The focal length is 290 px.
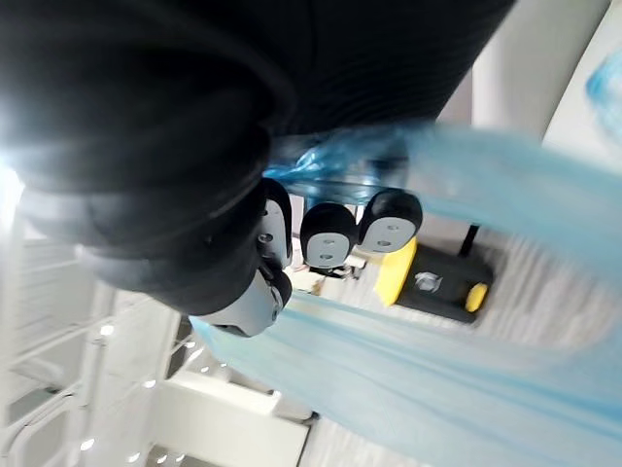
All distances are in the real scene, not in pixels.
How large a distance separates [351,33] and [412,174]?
7.7 cm

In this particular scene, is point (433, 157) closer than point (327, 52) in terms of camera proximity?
No

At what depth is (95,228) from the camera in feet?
0.152

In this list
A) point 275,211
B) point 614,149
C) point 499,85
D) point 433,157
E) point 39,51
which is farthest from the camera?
point 499,85

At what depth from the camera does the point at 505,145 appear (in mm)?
141

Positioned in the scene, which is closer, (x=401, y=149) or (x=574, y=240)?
(x=401, y=149)

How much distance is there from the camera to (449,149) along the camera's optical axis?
12.8 cm

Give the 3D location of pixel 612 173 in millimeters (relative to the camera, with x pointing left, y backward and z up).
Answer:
(-170, -156, 39)

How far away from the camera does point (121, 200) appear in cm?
4.7

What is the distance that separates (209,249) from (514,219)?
0.549 ft

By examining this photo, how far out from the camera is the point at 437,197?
143 millimetres

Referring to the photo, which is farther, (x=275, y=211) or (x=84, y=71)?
(x=275, y=211)

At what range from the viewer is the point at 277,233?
0.313 ft

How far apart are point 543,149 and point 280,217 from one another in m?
0.148

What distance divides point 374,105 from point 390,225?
5.7 centimetres

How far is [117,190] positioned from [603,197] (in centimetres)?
21.9

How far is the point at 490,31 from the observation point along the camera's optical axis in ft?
0.198

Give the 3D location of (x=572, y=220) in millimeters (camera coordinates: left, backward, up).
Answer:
(-142, -153, 13)

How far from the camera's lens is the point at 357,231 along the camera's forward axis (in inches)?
4.48

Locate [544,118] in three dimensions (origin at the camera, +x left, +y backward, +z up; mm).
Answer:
(-528, -633, 277)

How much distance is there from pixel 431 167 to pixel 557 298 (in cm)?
99.7

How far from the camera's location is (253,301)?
0.092 m

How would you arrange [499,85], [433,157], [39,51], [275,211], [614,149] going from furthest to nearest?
[499,85] → [614,149] → [433,157] → [275,211] → [39,51]
